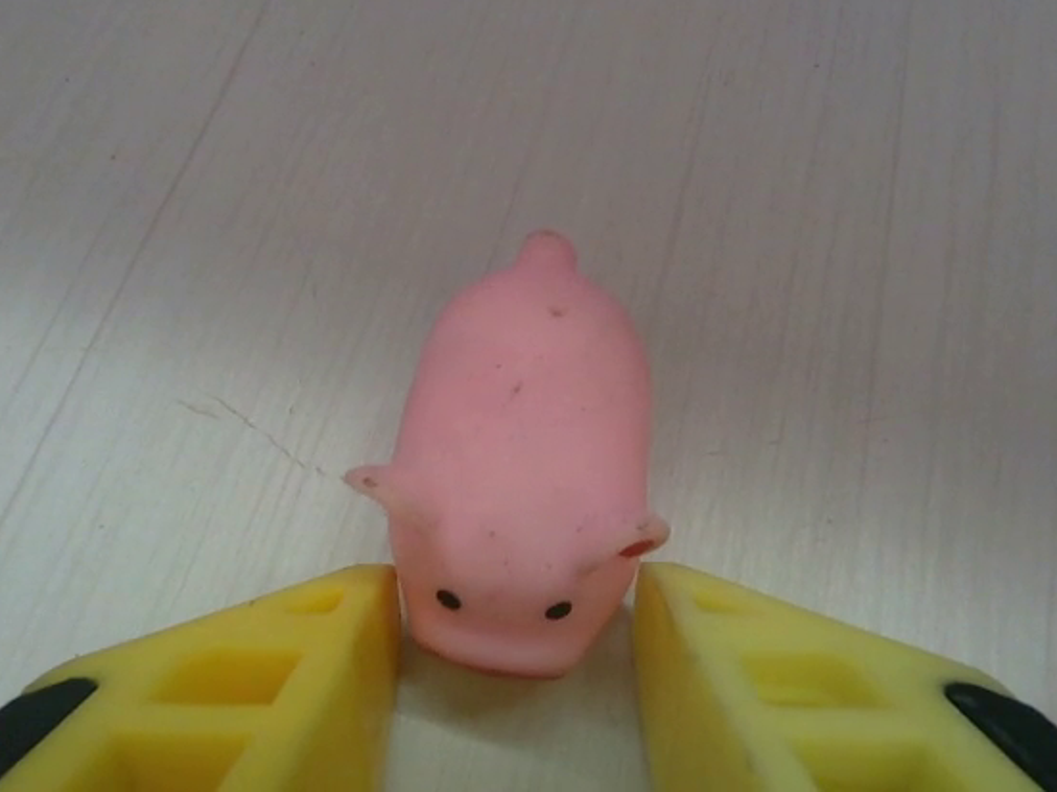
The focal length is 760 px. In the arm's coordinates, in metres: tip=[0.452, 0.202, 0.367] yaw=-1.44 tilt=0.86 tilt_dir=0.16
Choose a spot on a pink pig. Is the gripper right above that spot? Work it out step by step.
Pink pig: at (522, 447)
Spot straight below the gripper: (519, 601)
Gap right in the image ≈ 0.001 m
Gap up in the image ≈ 0.013 m
Image right, in the arm's axes = (cos(yaw), sin(yaw)) = (cos(-1.44), sin(-1.44)) = (0.130, -0.991)
Image up, in the arm's axes = (-sin(yaw), cos(yaw)) = (0.991, 0.130)
Move = gap right · image right + gap up · image up = 0.001 · (0.130, -0.991) + 0.013 · (0.991, 0.130) = (0.013, 0.001) m
Goal = tip + move = (0.452, 0.202) + (0.013, 0.001) = (0.465, 0.203) m
Distance to move = √(0.013² + 0.001²) = 0.013 m
Lined up (within 0.02 m)? 0.013 < 0.02, so yes
